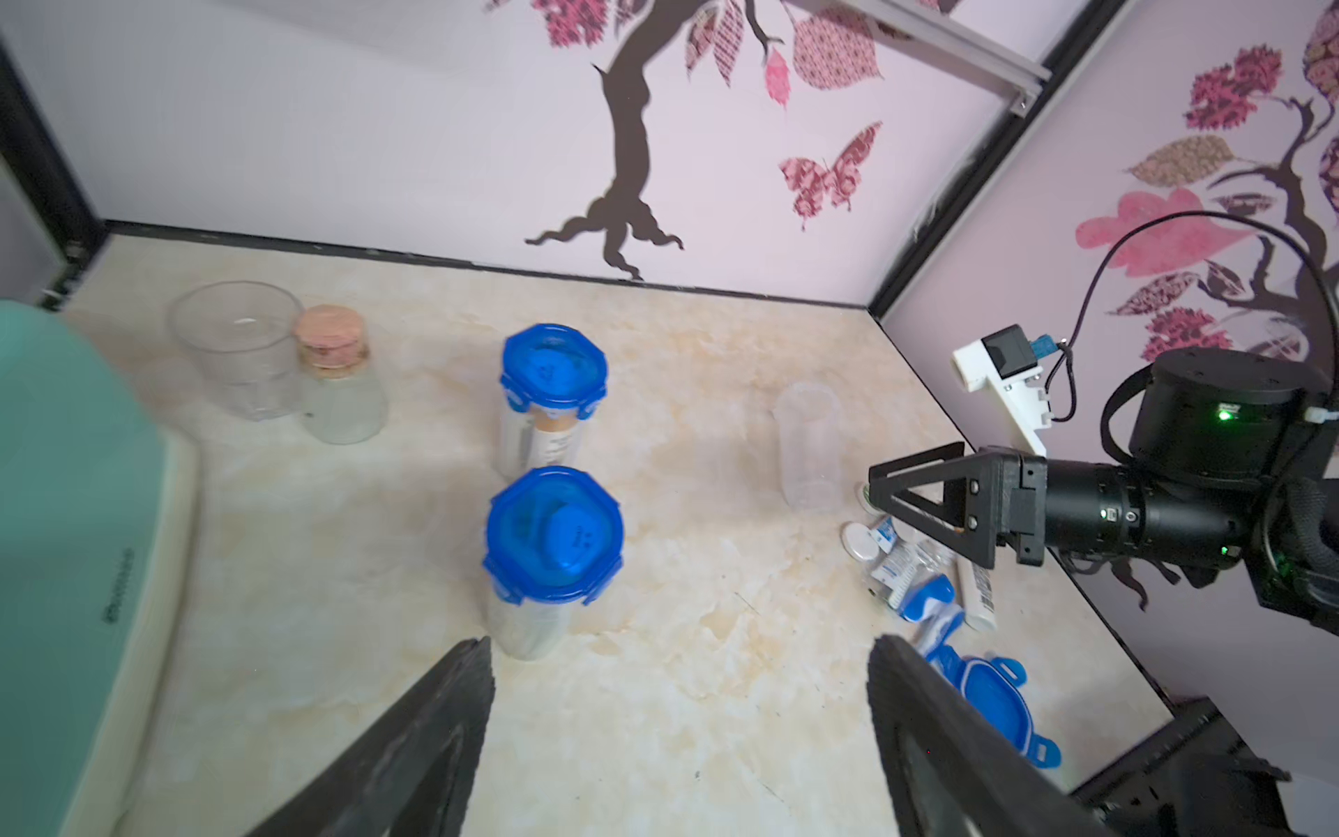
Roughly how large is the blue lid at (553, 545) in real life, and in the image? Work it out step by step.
Real span ≈ 8.5 cm
Opposite edges: (553, 466), (553, 602)
Span in the image = 602 - 466 = 136 px
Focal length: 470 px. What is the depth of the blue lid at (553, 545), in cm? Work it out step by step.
Depth = focal length · real span / span in the image = 470 · 8.5 / 136 = 29.4 cm
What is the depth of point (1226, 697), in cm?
59.7
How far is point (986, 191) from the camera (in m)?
0.83
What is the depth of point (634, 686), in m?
0.39
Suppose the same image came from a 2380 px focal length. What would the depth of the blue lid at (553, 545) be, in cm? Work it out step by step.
Depth = focal length · real span / span in the image = 2380 · 8.5 / 136 = 148.8 cm
